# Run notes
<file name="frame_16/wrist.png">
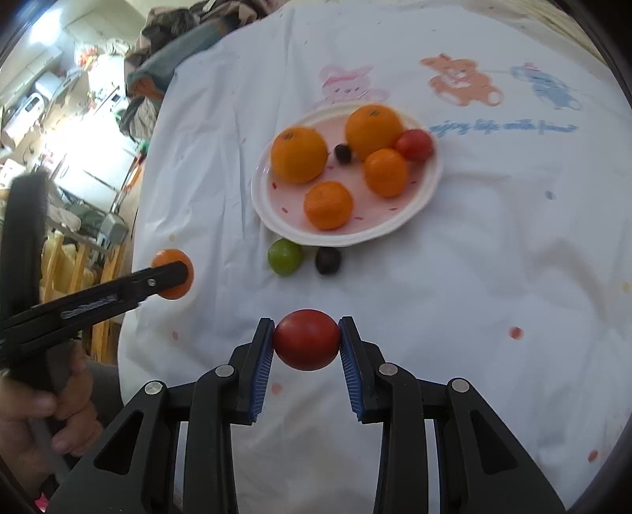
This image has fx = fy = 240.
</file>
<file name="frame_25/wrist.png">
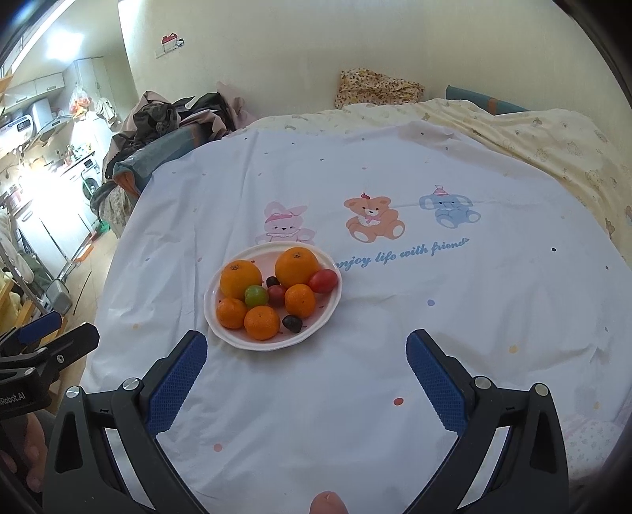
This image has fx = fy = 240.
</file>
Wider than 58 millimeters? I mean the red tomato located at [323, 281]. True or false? false
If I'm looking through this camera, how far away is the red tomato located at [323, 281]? Its depth is about 315 millimeters.
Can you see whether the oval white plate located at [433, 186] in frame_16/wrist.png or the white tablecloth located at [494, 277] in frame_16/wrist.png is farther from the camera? The oval white plate.
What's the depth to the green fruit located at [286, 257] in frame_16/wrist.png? The depth is 214 millimeters.
